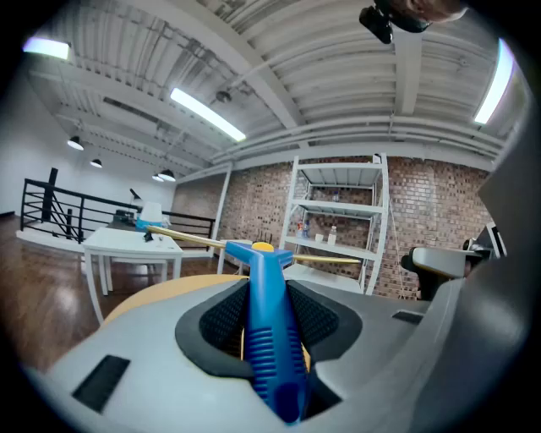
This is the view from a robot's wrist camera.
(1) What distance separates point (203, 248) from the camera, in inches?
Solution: 137.3
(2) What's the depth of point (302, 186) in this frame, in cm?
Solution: 223.5
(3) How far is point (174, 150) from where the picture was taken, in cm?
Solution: 292.3
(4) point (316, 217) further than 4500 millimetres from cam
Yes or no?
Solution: No.
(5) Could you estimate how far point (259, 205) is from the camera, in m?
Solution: 2.725
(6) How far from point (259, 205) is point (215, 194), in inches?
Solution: 71.7
